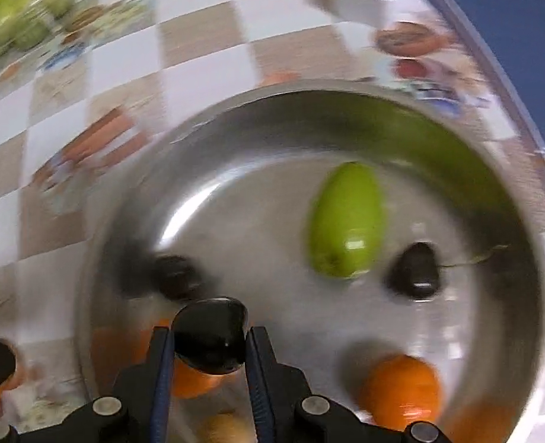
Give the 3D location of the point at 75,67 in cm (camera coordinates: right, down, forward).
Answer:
(-17.1, -14.4, 27.4)

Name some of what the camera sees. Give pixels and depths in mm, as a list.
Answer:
- green mango (348, 220): 156 mm
- white block (362, 3): 222 mm
- dark plum (212, 334): 115 mm
- steel bowl (267, 116): 194 mm
- brown fruit (223, 437): 145 mm

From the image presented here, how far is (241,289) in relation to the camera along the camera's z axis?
188mm

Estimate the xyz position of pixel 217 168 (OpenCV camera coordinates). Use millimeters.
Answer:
(-30, -30, 203)

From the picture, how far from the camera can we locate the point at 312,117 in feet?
0.640

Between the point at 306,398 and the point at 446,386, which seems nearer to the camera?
the point at 306,398

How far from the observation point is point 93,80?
0.262m

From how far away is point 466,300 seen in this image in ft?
0.544

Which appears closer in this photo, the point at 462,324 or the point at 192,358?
the point at 192,358

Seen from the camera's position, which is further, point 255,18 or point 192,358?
point 255,18

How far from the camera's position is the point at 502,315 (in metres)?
0.154

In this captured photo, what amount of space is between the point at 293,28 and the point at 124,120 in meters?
0.143

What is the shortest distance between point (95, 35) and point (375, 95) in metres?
0.267

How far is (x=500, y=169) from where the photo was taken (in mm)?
155

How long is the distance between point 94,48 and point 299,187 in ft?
0.775

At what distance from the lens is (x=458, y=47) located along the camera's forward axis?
221 millimetres

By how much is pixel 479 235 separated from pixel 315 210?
0.298 feet

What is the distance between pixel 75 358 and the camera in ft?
0.616
